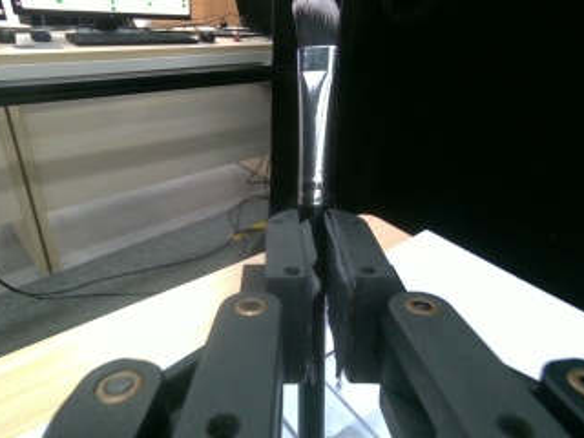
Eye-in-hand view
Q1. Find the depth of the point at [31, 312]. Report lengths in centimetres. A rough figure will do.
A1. around 122 centimetres

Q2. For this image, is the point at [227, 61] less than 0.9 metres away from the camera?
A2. no

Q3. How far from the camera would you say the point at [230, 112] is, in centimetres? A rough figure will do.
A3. around 162 centimetres

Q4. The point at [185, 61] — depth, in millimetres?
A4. around 1042 millimetres

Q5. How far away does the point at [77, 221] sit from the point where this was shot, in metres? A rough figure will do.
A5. around 1.62 metres

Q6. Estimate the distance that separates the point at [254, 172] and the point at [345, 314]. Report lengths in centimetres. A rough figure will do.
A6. around 214 centimetres

